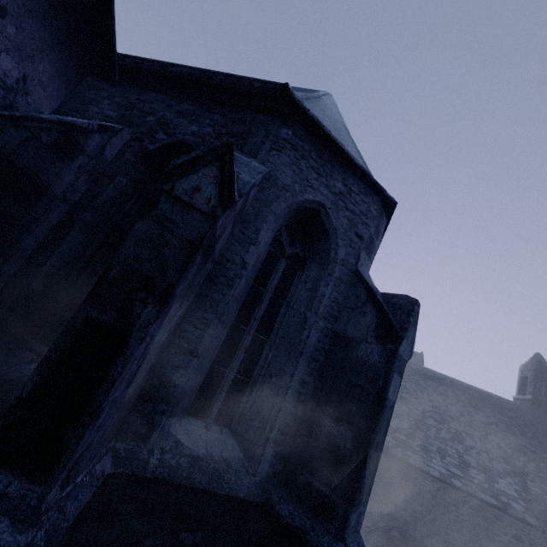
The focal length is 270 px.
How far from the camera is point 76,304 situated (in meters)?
3.78

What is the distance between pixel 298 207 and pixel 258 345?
2.26 m

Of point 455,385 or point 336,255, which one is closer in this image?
point 336,255

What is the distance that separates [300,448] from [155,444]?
1.85 meters

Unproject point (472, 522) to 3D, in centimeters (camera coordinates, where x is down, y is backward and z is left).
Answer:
(1133, -1244, -904)

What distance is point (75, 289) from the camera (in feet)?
12.8

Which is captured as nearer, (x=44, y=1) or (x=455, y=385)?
(x=44, y=1)

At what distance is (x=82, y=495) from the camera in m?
2.06

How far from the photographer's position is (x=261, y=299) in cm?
429

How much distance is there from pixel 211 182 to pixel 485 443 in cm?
2095

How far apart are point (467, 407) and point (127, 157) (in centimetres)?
2283

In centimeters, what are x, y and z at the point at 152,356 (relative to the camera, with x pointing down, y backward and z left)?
(81, -265, 117)

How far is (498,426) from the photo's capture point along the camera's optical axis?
55.5 ft

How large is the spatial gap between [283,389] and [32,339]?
3.44 m

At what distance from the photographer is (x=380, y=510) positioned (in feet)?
42.8

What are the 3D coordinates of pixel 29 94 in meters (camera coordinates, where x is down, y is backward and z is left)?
(-2.85, -4.36, 3.89)

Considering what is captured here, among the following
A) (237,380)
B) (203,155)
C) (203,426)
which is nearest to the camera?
(203,155)

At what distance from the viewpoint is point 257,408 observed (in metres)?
3.86

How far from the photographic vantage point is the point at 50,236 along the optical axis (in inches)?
156

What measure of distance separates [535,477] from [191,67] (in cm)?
2259

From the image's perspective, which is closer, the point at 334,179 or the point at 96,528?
the point at 96,528

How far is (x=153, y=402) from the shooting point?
303 cm

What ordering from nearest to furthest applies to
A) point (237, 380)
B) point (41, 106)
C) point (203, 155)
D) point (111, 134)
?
point (203, 155) → point (237, 380) → point (111, 134) → point (41, 106)
